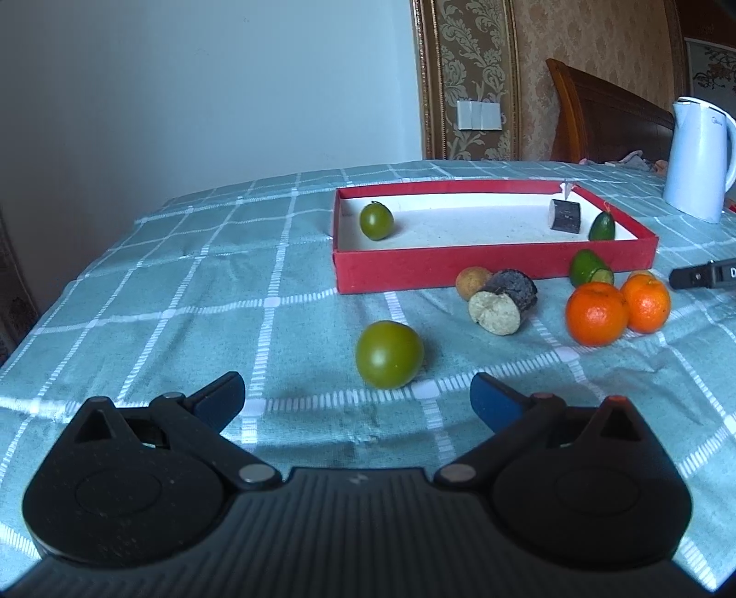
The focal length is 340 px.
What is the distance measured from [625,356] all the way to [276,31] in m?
0.92

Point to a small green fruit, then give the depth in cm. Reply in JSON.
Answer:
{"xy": [376, 221], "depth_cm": 31.1}

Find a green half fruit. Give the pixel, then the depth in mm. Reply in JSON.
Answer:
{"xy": [601, 227], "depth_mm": 280}

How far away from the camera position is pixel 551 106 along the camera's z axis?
102.8 cm

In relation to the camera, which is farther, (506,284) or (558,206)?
(558,206)

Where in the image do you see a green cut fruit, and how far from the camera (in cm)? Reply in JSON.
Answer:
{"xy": [589, 268], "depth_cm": 21.1}

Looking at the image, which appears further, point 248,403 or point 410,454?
point 248,403

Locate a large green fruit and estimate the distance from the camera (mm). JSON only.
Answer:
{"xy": [389, 354], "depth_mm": 157}

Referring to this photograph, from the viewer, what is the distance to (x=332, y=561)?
3.9 centimetres

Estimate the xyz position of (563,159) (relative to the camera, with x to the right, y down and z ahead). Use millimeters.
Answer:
(772, -491, 1052)

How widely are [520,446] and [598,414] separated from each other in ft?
0.09

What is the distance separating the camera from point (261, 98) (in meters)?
0.73

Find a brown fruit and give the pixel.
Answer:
[474,282]

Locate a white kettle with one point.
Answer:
(698, 158)

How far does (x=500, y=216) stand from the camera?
36.3 cm

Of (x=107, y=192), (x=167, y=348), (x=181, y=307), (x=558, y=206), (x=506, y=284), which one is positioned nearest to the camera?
(x=506, y=284)

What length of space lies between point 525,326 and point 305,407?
14.4 cm

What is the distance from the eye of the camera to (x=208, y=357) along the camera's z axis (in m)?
0.20

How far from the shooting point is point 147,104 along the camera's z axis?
2.072 ft

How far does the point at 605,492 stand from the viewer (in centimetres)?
4.4

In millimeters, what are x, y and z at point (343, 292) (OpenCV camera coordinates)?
(-10, 1, 247)

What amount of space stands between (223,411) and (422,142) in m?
0.90

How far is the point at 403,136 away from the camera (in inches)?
35.75
